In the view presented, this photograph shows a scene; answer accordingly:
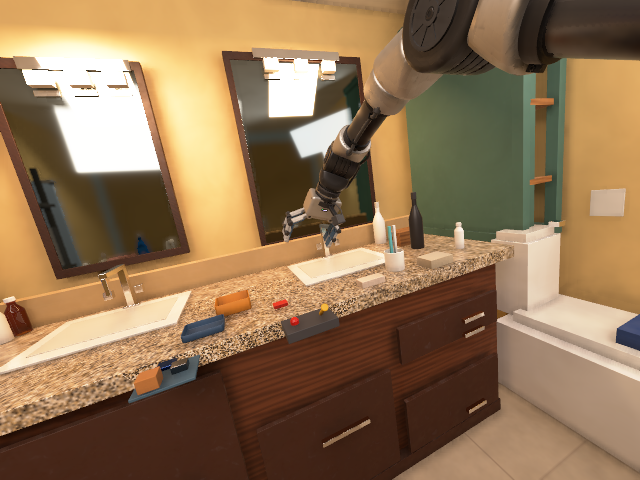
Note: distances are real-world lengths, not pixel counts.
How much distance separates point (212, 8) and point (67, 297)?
1913 mm

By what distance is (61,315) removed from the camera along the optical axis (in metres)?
1.132

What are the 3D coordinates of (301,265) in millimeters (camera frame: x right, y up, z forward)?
(-108, -148, 1380)

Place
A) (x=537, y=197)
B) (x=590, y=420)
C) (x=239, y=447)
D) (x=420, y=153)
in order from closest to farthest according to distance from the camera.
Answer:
(x=239, y=447) < (x=590, y=420) < (x=537, y=197) < (x=420, y=153)

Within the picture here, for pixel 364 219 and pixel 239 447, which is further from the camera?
pixel 364 219

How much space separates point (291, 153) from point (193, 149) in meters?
0.671

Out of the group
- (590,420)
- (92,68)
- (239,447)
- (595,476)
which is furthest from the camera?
(92,68)

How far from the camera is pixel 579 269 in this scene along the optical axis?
1504 millimetres

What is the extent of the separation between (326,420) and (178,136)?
5.956ft

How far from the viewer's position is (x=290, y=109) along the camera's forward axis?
5.743 ft

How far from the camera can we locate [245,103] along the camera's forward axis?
1640 mm

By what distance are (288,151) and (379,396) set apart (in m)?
1.611

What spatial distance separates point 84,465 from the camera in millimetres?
652

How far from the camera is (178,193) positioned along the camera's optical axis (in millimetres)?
1620

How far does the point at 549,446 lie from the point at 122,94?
9.523 feet

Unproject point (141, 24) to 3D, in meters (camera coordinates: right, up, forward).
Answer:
(-1.086, 1.312, 1.446)

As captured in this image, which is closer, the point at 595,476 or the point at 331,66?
the point at 595,476

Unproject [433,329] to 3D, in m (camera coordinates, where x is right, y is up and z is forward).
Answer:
(0.507, -0.400, 1.061)

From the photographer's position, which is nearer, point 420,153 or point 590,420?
point 590,420

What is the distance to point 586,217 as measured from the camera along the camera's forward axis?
1.425m

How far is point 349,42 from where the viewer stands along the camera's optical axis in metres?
1.912

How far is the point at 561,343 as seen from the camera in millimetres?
1174

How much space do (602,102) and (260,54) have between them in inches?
79.60
